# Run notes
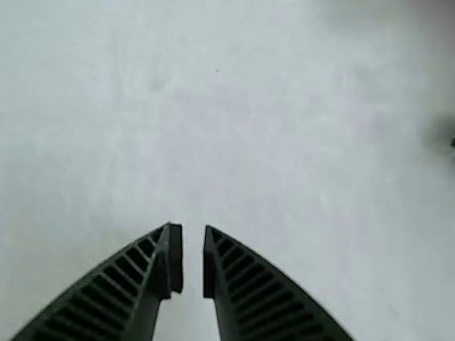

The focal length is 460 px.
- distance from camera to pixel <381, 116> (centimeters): 18.7
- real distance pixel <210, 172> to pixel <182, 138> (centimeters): 2.1
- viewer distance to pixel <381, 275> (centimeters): 16.1
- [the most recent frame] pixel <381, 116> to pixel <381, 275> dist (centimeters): 6.4
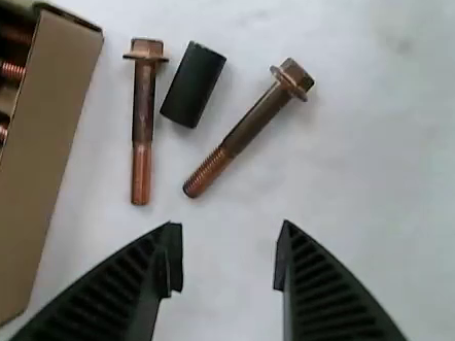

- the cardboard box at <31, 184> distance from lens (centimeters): 21.4
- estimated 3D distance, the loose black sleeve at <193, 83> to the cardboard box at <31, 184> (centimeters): 8.9
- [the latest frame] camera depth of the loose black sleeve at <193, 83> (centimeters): 20.8
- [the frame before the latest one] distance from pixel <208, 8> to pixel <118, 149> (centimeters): 8.5
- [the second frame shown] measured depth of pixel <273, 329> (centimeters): 21.9
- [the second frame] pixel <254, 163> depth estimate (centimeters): 21.8
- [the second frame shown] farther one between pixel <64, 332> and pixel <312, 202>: pixel <312, 202>
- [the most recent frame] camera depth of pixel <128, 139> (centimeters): 23.2
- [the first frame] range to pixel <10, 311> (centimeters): 17.9
